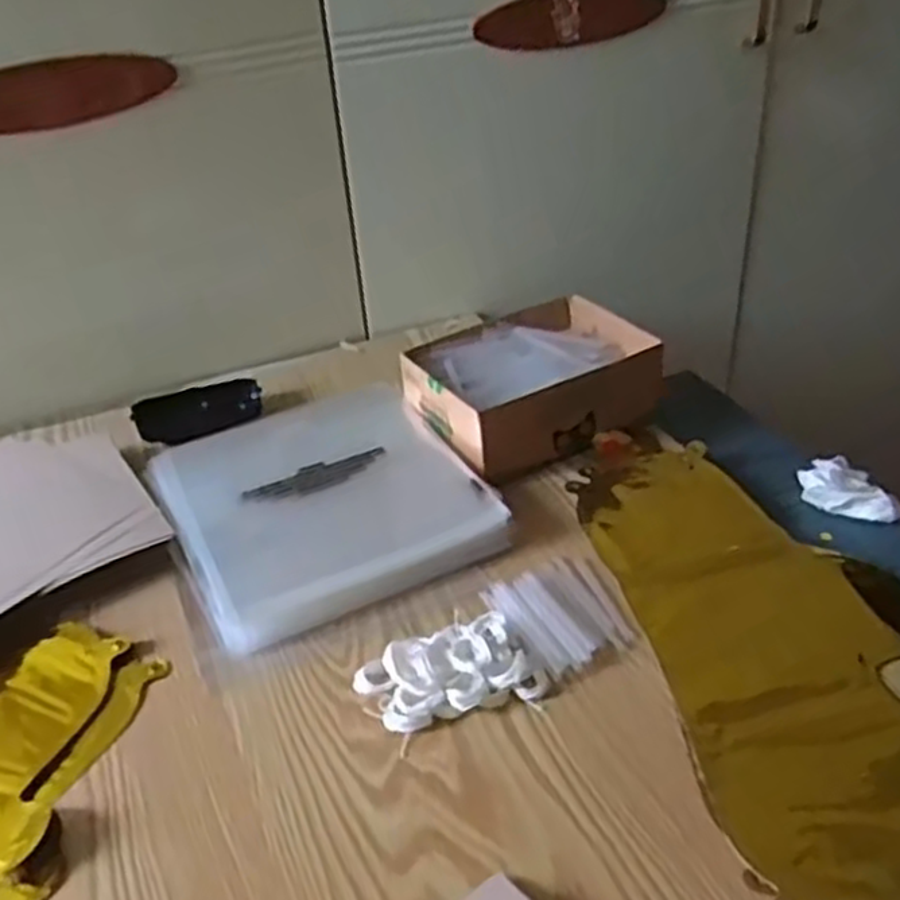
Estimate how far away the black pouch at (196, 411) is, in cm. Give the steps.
Opposite edges: (136, 428), (261, 397)
True size ≈ 11.3 cm
Size in pixels = √((261 − 136)² + (428 − 397)²) = 129 px
Focal length ≈ 910 px
Distance = focal length × true size / size in pixels = 910 × 11.3 / 129 = 79.7 cm
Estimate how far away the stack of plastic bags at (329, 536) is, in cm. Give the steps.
Opposite edges: (208, 614), (500, 495)
True size ≈ 23.7 cm
Size in pixels = √((500 − 208)² + (614 − 495)²) = 315 px
Distance = focal length × true size / size in pixels = 910 × 23.7 / 315 = 68.5 cm
